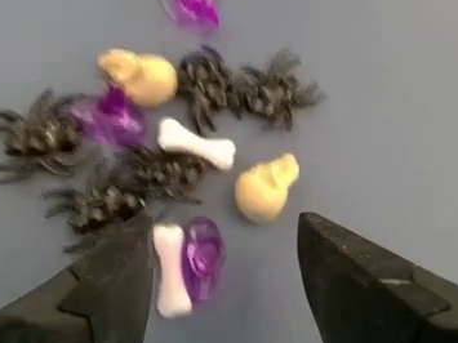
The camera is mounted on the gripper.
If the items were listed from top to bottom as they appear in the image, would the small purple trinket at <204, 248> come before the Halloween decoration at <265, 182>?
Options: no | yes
no

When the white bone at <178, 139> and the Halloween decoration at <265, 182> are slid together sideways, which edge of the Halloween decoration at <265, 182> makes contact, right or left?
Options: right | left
left

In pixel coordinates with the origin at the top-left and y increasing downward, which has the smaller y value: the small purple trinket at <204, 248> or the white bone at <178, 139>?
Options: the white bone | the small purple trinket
the white bone

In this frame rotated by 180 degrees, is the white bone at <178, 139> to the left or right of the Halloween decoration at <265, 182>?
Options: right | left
right

